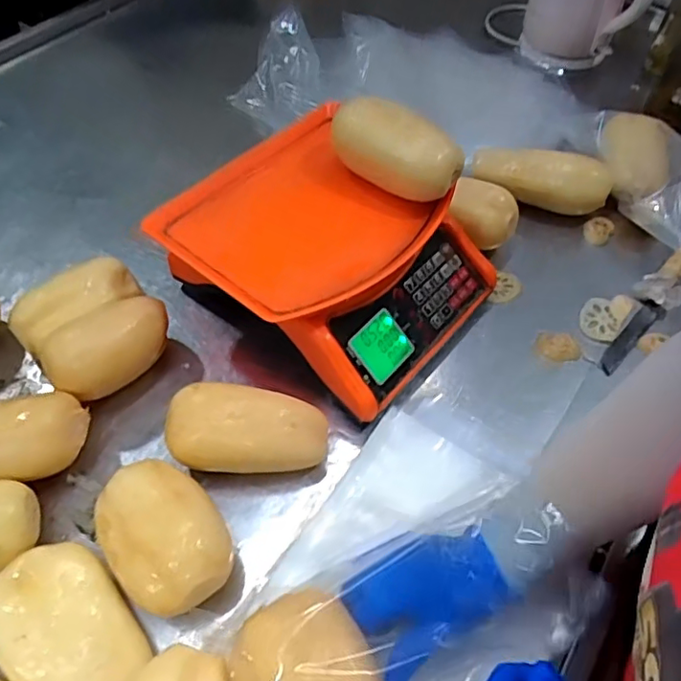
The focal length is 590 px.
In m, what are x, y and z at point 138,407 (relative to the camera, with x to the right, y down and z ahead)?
(-0.199, 0.066, 0.589)

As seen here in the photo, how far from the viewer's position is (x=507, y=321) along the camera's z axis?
2.164ft

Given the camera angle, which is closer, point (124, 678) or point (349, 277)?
point (124, 678)

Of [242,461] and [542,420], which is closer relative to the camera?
[242,461]

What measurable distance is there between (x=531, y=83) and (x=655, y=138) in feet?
0.87

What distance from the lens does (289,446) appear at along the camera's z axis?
20.47 inches

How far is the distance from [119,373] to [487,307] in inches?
15.56

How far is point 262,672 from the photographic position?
400 millimetres

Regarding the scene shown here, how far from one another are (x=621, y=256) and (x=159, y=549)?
0.60 metres

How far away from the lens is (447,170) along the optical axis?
56.3 cm

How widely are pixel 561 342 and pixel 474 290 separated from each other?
0.359 feet

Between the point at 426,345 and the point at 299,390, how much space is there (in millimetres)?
139

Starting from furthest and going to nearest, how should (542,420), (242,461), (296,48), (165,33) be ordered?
(165,33)
(296,48)
(542,420)
(242,461)

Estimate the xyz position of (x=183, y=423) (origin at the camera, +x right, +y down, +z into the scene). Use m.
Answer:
(-0.133, 0.071, 0.507)

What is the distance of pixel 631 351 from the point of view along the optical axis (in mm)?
628

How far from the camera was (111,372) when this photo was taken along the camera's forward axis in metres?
0.56

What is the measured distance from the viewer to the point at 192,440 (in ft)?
1.67

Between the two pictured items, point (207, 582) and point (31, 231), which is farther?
point (31, 231)

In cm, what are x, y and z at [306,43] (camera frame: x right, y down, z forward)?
(-5.0, -42.9, 84.1)

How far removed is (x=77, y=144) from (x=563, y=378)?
0.73 metres

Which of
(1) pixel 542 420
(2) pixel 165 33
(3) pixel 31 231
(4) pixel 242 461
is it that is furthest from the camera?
(2) pixel 165 33

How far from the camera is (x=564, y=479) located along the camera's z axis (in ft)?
1.50

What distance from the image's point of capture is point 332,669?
39.3cm
